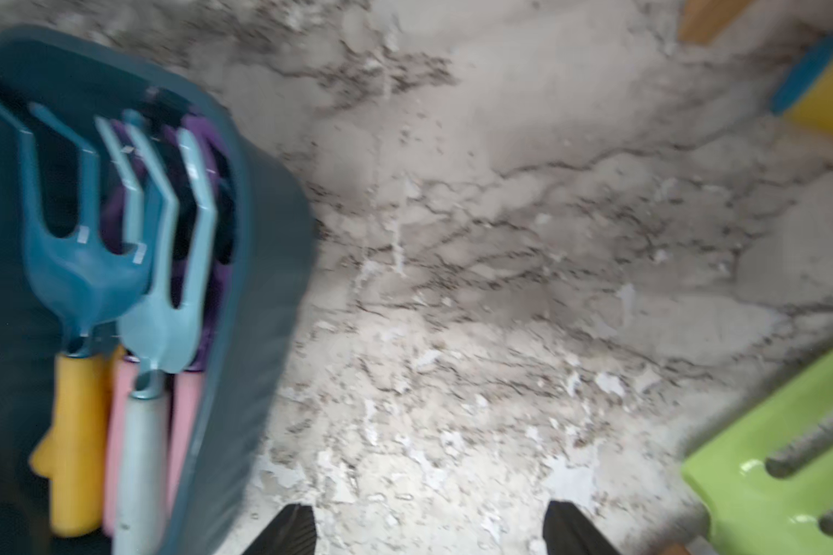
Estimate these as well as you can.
Judging by eye, the yellow handle @ [67, 456] is 7.5 in from the camera.
From the hand's current position, the yellow handle @ [67, 456] is to the left.
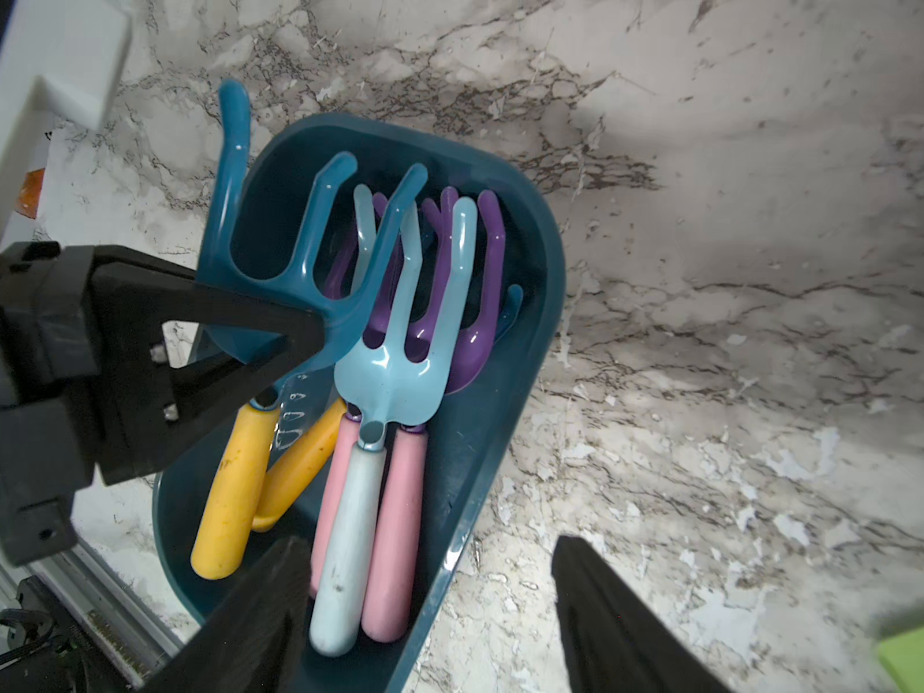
Judging by eye, the yellow handle @ [237, 484] is 7.0 in from the camera.
From the hand's current position, the yellow handle @ [237, 484] is to the left.
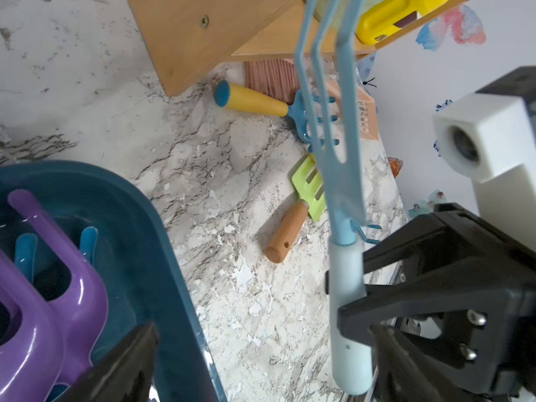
Judging by eye, the yellow handle @ [233, 96] is 10.8 in from the camera.
From the hand's current position, the yellow handle @ [233, 96] is to the left.
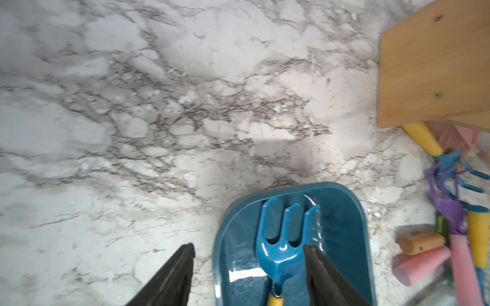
Judging by eye, the yellow handle @ [417, 130] is 10.6 in from the camera.
From the hand's current position, the light blue fork @ [279, 258] is to the right.
